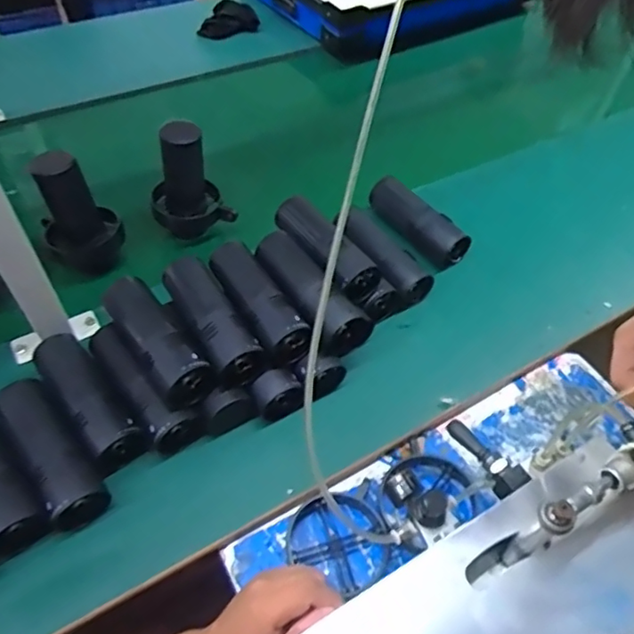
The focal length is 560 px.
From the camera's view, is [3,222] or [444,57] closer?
[3,222]

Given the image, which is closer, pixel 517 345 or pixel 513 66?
pixel 517 345

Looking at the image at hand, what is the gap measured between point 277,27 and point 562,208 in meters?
0.77

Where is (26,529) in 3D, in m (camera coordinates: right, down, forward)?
(-0.275, 0.201, 0.527)

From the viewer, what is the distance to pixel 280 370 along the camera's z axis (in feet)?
2.01

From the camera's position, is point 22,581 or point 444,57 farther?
point 444,57

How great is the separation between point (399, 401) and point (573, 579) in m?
0.28

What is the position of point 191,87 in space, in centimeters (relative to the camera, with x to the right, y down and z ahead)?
(-25.3, -46.0, 111.5)

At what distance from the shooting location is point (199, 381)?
0.58 m

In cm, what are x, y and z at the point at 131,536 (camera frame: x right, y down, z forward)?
(-18.8, 22.3, 56.4)

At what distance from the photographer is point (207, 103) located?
44.73 inches

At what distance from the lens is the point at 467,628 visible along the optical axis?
381 mm

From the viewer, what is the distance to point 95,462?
0.57m

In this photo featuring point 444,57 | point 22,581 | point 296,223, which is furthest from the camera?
point 444,57

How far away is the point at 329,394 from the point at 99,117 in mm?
745

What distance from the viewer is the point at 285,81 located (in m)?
1.20

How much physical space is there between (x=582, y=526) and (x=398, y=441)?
22.8cm

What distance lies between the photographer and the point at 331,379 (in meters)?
0.66

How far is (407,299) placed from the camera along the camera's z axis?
28.58 inches

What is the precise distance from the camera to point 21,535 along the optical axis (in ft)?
1.74

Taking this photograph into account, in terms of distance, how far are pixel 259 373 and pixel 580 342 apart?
0.42 m

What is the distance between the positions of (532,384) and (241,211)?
1.549ft

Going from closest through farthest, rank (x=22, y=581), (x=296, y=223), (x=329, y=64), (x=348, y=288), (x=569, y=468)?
(x=569, y=468), (x=22, y=581), (x=348, y=288), (x=296, y=223), (x=329, y=64)
